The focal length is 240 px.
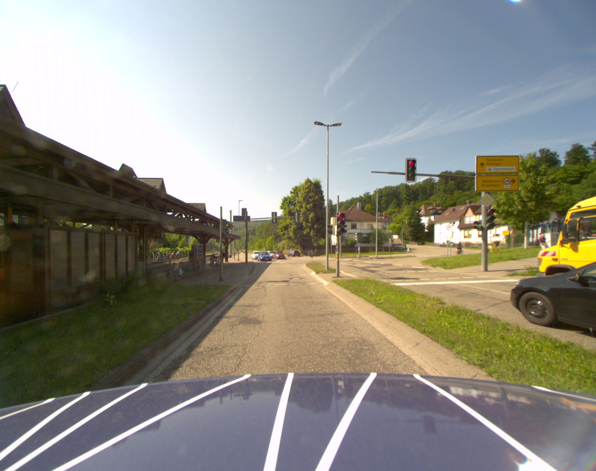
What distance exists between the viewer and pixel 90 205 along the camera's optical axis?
6.44 meters

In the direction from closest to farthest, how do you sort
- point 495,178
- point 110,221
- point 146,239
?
1. point 110,221
2. point 146,239
3. point 495,178

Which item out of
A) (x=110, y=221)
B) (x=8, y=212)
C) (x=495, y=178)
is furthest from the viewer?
(x=495, y=178)

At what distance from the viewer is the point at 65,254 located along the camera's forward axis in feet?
20.3

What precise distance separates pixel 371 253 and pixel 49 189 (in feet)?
149

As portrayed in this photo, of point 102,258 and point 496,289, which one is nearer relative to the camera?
point 102,258

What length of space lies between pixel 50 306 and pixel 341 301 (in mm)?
7680

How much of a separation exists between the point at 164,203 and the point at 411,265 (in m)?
18.7

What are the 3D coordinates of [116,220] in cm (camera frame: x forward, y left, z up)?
(873, 657, 52)

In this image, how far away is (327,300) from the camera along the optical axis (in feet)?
25.4

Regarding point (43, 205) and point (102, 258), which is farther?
point (102, 258)

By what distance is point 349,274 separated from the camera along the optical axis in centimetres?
1481

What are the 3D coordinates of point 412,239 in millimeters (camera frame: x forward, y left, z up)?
(79405, -36696, -1487)

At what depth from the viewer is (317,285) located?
1104 centimetres

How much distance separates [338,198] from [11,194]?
11.5 meters

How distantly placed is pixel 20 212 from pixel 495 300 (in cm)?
1388

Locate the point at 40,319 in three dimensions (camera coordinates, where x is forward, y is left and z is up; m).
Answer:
(5.44, 6.03, -1.97)

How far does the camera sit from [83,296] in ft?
22.0

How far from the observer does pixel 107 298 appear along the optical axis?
637 centimetres

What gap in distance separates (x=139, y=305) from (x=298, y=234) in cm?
4569

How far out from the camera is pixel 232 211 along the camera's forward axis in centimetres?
5577

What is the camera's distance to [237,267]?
2262 cm

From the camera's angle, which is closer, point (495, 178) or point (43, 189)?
point (43, 189)
